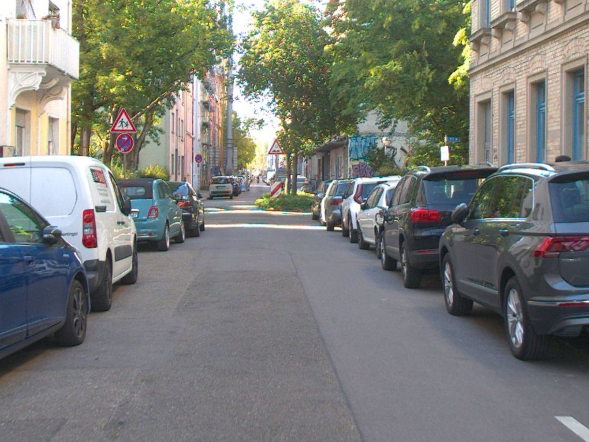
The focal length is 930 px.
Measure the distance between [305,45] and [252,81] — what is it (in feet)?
10.4

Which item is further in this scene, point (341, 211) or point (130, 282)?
point (341, 211)

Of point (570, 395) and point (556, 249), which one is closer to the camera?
point (570, 395)

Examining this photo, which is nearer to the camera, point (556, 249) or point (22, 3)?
point (556, 249)

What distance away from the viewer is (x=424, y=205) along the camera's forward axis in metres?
13.1

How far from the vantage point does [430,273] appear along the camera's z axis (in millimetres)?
13439

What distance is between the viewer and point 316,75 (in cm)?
4281

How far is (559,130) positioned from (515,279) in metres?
10.6

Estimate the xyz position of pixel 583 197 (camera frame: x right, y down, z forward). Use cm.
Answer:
(239, -19, 772)

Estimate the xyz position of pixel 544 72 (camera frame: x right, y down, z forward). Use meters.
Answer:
(5.22, -2.95, 19.38)

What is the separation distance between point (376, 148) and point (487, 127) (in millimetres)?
26257

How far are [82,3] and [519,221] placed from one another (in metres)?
27.8

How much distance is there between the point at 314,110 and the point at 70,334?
36328 mm

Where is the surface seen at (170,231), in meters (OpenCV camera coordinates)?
(-2.68, 0.22, 20.16)

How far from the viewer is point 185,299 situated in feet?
39.9

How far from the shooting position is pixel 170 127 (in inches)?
2488

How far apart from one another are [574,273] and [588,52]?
10179 mm

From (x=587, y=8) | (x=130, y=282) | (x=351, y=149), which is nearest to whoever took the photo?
(x=130, y=282)

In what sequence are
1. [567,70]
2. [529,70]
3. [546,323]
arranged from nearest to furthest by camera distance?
[546,323] < [567,70] < [529,70]

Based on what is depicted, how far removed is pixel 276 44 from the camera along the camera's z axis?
42.3m

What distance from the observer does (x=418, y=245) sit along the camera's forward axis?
12866 millimetres

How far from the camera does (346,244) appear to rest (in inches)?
885

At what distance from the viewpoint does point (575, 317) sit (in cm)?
755
